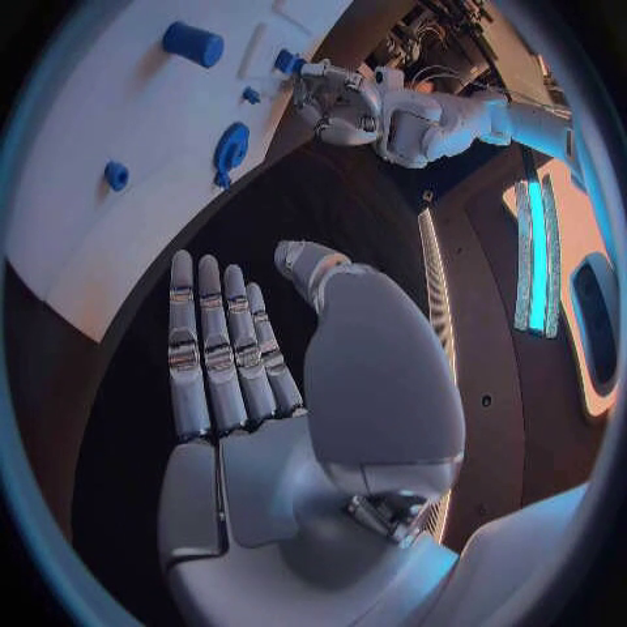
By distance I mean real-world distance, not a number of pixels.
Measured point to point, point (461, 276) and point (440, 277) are 0.8 feet apart.
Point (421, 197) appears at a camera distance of 6.5 feet.
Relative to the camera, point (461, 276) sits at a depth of 4.5 feet.
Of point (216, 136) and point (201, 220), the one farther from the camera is point (201, 220).
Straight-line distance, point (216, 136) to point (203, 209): 0.4 feet.
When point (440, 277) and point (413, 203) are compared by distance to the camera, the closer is point (440, 277).
